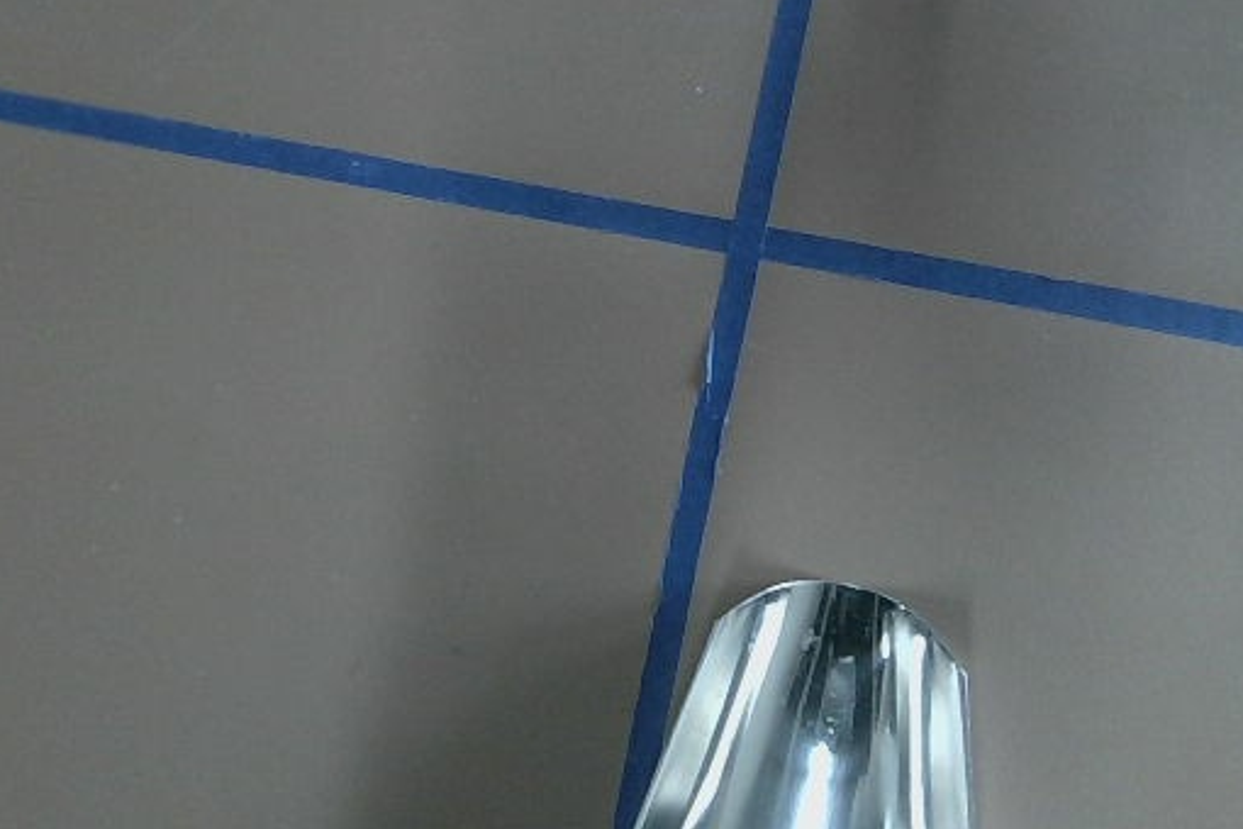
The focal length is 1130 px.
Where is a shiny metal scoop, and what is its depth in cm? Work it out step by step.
Pixel: (807, 725)
Edges: (654, 783), (968, 783)
Size in the image = 968 - 654 = 314 px
Physical size ~ 8.7 cm
Distance from the camera = focal length * physical size / size in the image = 1130 * 8.7 / 314 = 31.3 cm
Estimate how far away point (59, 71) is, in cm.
36.0
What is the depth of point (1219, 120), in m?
0.323
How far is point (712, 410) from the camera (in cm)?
33.7
